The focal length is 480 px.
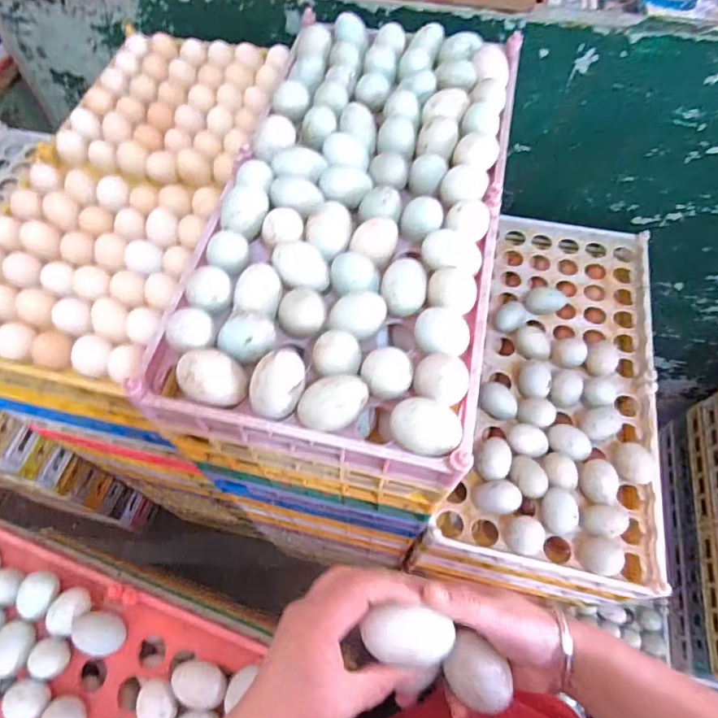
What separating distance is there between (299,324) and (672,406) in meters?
1.147

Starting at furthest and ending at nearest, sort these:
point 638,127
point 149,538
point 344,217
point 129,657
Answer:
point 149,538 → point 638,127 → point 129,657 → point 344,217

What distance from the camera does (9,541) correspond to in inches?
24.08

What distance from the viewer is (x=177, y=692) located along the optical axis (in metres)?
0.516

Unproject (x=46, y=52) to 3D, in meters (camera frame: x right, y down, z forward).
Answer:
(-0.573, -0.560, 0.879)

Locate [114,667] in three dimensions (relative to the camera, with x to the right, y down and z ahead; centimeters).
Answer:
(-29.5, 37.1, 55.3)

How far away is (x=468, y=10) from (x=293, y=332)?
539mm

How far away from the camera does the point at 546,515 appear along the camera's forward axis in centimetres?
63.2

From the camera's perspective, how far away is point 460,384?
409 mm

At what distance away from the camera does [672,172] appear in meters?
0.777

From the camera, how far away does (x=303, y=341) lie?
0.450m

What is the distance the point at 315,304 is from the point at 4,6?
0.874m

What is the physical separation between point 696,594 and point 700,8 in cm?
104.7

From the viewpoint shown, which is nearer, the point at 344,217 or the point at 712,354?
the point at 344,217

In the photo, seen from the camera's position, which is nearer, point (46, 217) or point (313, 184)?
point (313, 184)

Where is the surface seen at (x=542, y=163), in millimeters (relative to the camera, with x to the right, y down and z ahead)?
(299, -319, 815)

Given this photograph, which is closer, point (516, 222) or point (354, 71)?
point (354, 71)

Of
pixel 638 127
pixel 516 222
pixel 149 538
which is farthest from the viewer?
pixel 149 538

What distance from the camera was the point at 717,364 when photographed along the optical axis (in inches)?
42.86

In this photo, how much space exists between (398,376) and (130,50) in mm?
674

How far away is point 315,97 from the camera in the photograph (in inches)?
22.66

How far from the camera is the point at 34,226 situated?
21.45 inches

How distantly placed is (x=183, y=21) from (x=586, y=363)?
815 millimetres
